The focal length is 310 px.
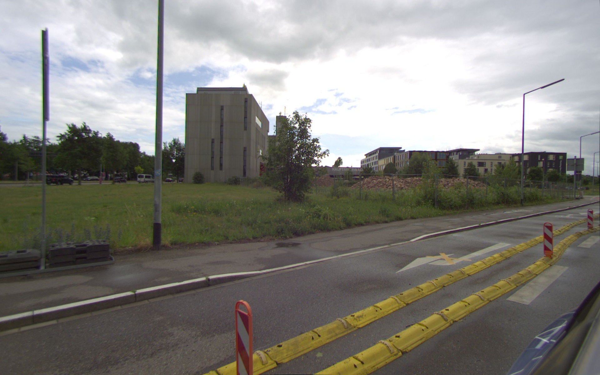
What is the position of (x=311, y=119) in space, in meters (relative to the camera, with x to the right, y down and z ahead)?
(0.95, -3.70, 18.58)

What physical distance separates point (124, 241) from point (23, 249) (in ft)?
5.52

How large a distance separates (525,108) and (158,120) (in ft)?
88.0

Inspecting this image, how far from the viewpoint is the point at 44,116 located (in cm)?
505

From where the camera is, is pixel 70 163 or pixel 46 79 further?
pixel 70 163

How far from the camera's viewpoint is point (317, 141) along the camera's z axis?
18.3m

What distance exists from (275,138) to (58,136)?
51008 mm

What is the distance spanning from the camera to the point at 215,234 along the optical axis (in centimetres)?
764

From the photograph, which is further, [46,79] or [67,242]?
[67,242]

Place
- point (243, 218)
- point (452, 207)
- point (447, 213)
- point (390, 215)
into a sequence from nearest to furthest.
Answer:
point (243, 218)
point (390, 215)
point (447, 213)
point (452, 207)

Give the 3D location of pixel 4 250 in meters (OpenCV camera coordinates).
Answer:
(-5.26, 1.15, 5.60)

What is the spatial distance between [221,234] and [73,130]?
188 feet

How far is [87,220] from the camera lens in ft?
30.6

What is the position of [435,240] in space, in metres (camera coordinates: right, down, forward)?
(3.84, 1.49, 8.51)

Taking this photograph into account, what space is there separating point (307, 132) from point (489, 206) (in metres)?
12.4

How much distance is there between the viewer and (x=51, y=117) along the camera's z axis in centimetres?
484

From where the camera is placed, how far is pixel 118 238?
7017 millimetres

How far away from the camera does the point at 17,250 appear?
15.5 feet

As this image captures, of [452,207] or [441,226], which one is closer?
[441,226]

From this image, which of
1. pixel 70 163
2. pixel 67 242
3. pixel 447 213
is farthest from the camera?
pixel 70 163

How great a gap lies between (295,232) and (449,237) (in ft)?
14.8

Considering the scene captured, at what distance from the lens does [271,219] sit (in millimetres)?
10162

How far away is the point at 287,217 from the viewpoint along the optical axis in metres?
9.90
